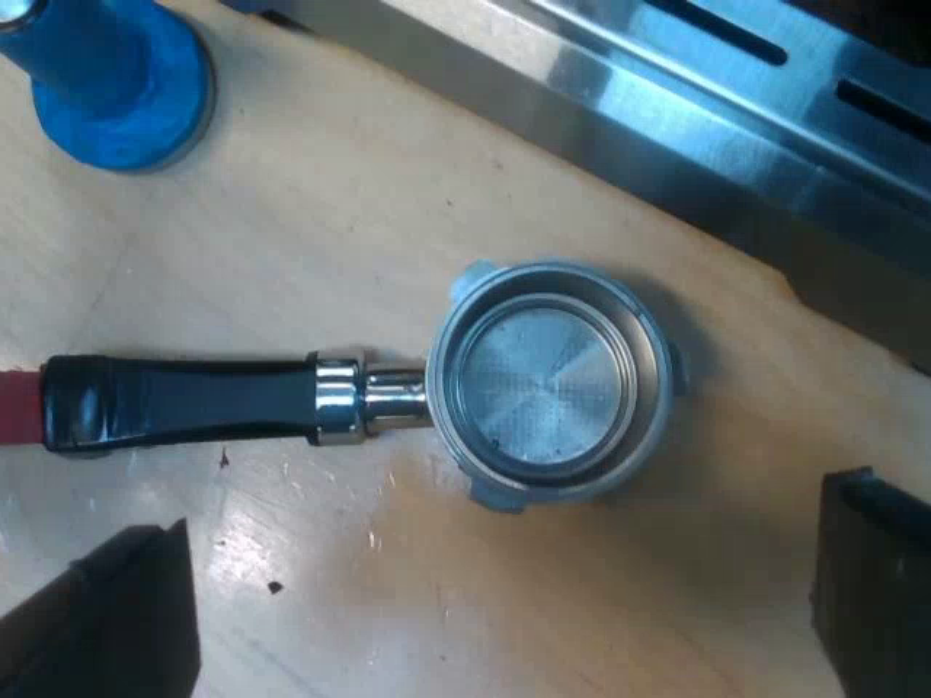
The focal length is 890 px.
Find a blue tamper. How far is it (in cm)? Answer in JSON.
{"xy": [117, 73], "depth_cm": 23.3}
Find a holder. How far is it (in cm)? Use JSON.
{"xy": [553, 381], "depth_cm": 23.1}
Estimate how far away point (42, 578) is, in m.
0.257
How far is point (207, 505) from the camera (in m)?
0.256
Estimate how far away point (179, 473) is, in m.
0.257
